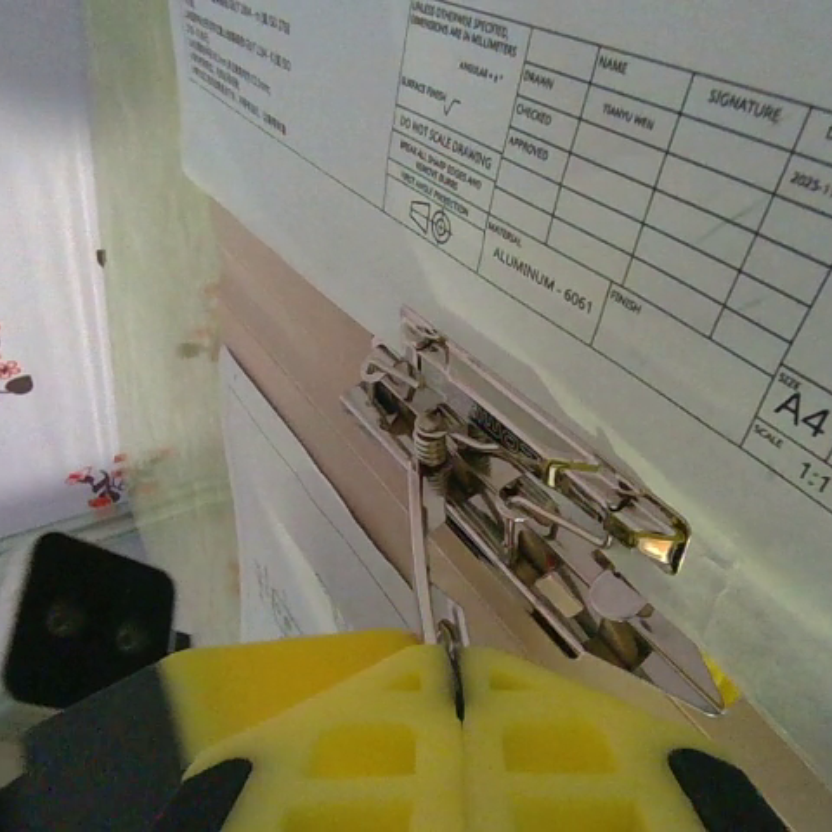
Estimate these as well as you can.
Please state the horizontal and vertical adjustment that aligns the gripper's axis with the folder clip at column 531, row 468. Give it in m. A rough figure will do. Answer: The gripper should go 0.01 meters right and 0.02 meters up.
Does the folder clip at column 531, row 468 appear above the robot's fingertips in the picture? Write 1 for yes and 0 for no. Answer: 1.
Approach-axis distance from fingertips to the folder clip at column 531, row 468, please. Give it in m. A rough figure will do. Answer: 0.02 meters in the pointing direction.
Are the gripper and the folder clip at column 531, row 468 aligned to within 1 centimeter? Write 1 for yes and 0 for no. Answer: 0
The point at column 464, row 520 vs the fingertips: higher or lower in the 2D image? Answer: In the 2D image, the point at column 464, row 520 appears higher than the fingertips.
